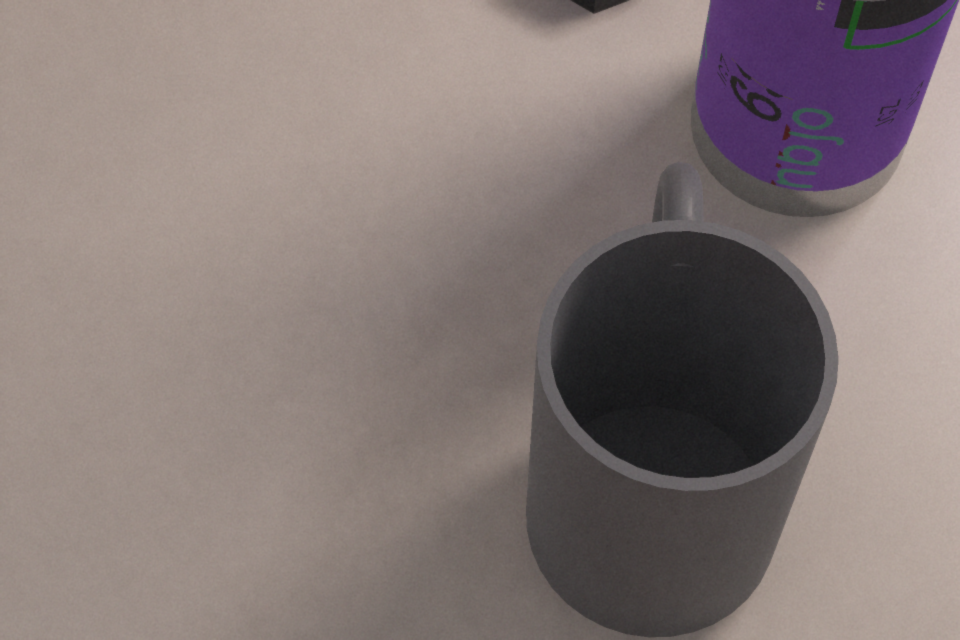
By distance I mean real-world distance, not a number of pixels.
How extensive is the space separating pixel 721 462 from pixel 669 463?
0.047 feet

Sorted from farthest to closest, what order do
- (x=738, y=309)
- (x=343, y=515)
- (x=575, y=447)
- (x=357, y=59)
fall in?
(x=357, y=59), (x=343, y=515), (x=738, y=309), (x=575, y=447)

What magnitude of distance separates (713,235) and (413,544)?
131 millimetres

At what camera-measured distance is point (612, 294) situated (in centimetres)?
49.1

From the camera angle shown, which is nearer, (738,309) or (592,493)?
(592,493)

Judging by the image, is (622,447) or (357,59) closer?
(622,447)

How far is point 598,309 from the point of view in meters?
0.493

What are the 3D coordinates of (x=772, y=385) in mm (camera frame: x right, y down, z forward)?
(74, 16, 508)

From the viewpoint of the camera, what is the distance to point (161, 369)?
0.567 metres

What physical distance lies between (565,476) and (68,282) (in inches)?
7.23

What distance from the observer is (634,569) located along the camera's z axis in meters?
0.489

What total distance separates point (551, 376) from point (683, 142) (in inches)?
6.63

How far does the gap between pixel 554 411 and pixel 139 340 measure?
0.167 metres

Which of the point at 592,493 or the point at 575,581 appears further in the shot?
the point at 575,581

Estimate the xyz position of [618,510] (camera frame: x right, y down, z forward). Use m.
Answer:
(0.032, 0.044, 0.461)

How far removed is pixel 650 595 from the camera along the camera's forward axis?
1.651 ft

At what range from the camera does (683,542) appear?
18.47 inches

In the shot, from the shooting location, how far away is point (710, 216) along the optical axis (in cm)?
59.0

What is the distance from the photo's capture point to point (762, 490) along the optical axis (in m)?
0.452

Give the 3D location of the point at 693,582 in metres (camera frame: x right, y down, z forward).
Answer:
(0.052, 0.064, 0.495)

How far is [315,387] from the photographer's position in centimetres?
56.5

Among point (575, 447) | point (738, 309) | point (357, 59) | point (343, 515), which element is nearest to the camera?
point (575, 447)

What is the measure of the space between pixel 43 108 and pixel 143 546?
0.477 ft
